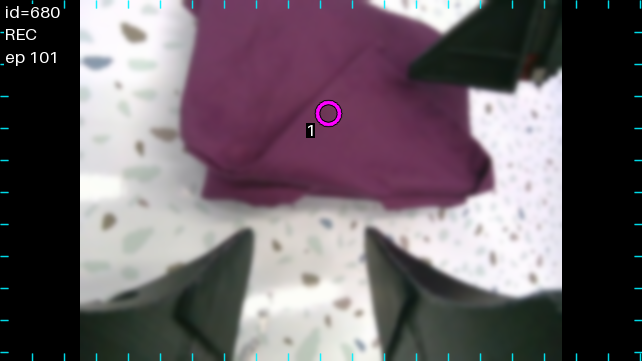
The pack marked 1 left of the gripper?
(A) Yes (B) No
B
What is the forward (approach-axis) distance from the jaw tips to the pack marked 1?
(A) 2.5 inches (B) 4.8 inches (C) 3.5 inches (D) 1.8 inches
B
